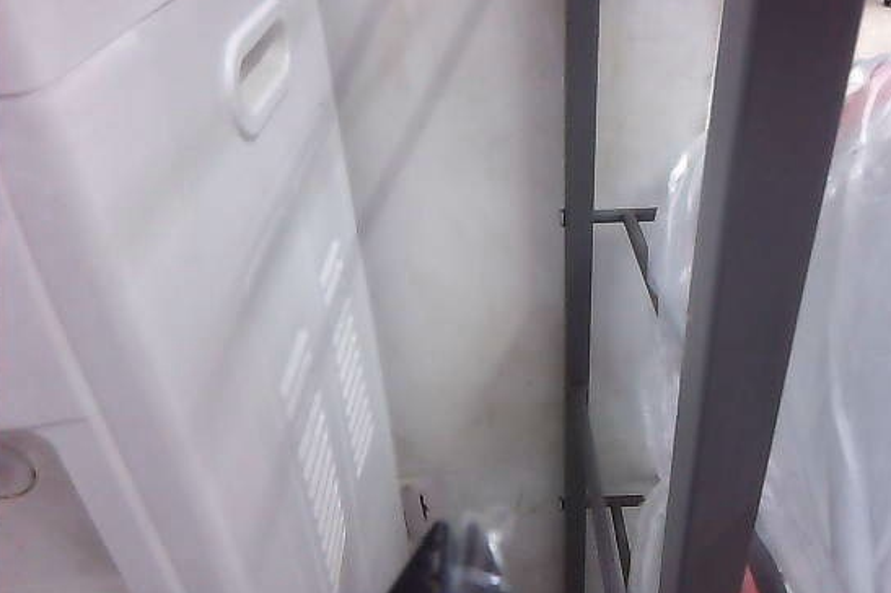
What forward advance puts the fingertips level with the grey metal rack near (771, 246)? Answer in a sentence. In the pointing direction, the distance still to close between the jaws and the grey metal rack near (771, 246) is 5.7 centimetres.
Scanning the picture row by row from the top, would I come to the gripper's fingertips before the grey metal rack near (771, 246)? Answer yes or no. No.
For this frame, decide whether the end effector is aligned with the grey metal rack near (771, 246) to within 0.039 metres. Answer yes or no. no
